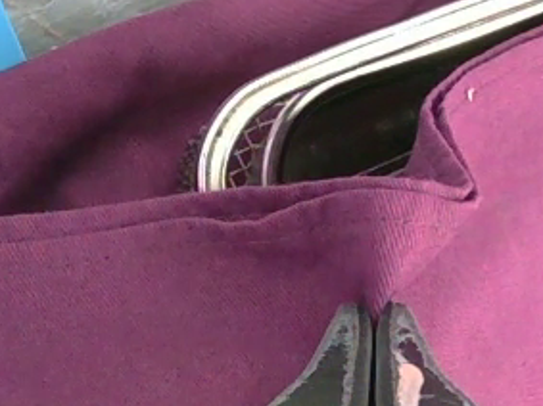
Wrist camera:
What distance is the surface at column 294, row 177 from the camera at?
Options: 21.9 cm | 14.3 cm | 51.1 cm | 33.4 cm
21.9 cm
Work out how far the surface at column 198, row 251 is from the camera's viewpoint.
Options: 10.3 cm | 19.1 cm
19.1 cm
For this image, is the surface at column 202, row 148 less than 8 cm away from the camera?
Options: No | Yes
No
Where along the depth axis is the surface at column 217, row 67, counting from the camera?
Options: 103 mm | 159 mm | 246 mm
246 mm
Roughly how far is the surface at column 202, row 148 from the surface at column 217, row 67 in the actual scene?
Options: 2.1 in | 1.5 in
2.1 in
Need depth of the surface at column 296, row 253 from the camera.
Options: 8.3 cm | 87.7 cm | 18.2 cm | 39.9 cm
18.2 cm
